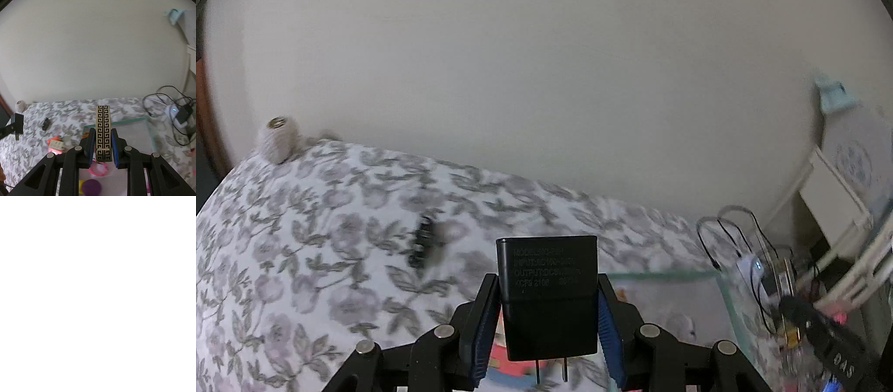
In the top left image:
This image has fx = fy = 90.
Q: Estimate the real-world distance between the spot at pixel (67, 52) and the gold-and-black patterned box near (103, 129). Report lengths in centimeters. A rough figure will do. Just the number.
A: 43
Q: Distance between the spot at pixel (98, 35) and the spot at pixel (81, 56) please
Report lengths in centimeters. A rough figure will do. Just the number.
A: 13
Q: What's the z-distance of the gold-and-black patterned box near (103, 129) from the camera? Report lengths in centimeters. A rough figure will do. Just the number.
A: 11
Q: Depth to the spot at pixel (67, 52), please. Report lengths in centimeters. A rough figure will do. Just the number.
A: 41
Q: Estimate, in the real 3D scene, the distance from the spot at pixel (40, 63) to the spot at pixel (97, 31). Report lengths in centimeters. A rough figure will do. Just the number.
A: 39
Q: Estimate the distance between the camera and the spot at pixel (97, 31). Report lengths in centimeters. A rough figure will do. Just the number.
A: 32
